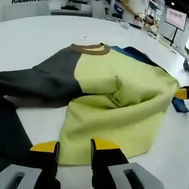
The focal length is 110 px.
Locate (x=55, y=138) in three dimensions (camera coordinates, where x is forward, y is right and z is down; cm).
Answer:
(12.7, -4.8, 5.7)

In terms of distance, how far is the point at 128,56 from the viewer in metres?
0.358

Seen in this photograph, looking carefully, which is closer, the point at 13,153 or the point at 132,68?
the point at 13,153

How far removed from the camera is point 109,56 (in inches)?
12.18

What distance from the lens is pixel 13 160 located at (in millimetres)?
82

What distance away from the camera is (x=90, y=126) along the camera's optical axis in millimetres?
143

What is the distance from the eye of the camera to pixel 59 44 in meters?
0.305

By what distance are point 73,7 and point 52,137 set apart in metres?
2.319

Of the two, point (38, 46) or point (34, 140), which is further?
point (38, 46)

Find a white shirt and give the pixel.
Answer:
[134, 0]

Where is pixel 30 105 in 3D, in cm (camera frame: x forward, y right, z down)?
(14.5, -9.5, 1.7)

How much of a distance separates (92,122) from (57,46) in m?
0.249

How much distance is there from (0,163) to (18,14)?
1.024m

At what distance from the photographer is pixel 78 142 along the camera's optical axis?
130 mm

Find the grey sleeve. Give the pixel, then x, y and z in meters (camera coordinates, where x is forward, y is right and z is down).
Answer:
(5, 107), at (0.117, -0.124, 0.020)

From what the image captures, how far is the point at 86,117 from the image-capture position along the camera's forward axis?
0.150 m

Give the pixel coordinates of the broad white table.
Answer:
(30, 34)

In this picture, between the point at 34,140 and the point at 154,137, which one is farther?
the point at 154,137

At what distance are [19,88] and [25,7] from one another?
3.148ft

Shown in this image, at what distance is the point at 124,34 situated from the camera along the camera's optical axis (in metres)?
0.650
